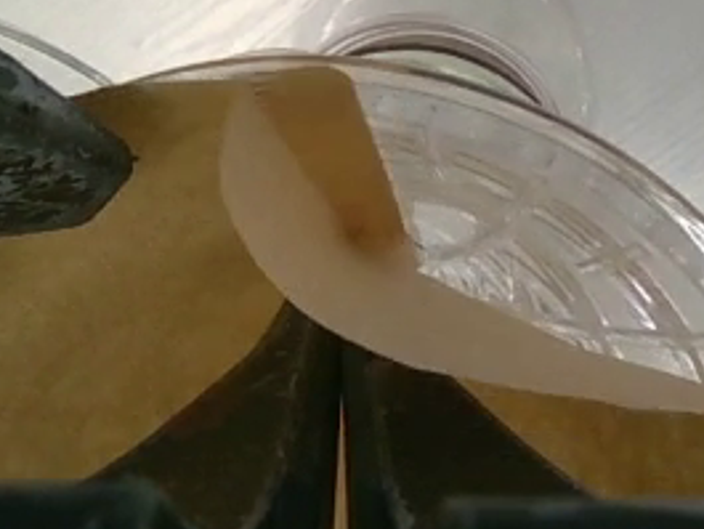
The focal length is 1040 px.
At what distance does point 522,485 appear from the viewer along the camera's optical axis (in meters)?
0.076

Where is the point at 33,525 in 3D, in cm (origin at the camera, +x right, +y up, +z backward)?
(-1.0, -0.8, -3.4)

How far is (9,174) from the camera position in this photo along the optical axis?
0.257 feet

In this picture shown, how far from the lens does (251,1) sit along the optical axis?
29.7 cm

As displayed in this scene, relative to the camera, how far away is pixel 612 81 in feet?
0.954

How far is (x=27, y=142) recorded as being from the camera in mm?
75

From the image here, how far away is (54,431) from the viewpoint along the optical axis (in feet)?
0.391

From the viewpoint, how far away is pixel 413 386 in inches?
3.92

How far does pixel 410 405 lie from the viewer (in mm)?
94

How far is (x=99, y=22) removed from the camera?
305 millimetres

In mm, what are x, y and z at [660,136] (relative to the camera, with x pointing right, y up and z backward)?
(88, 37, -295)
